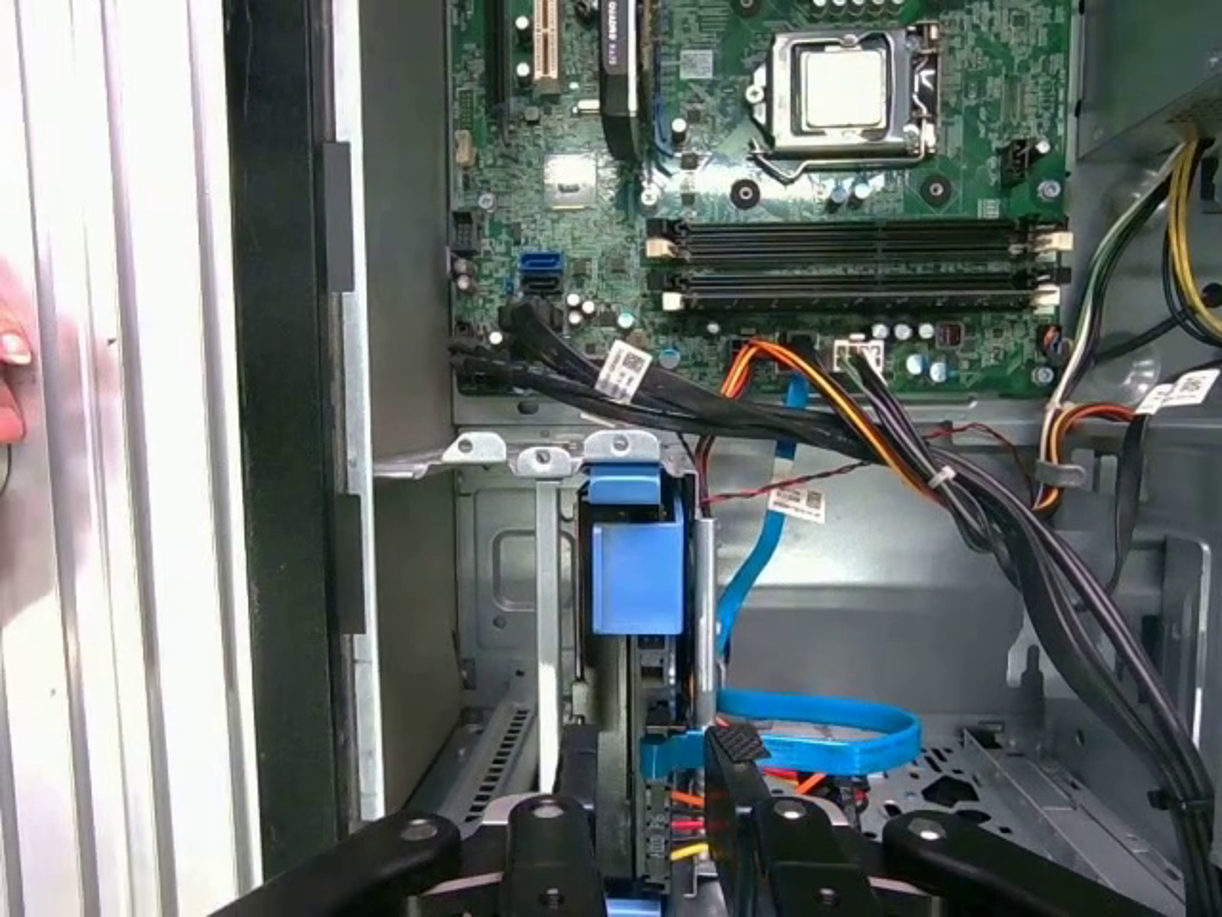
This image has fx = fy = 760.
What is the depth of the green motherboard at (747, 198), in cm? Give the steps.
Real span ≈ 24.6 cm
Endpoints: (451, 198), (1064, 198)
Span in the image = 1064 - 451 = 613 px
Depth = focal length × real span / span in the image = 760 × 24.6 / 613 = 30.5 cm
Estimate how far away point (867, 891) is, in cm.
8.7
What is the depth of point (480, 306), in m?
0.314
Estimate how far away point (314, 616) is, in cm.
16.6
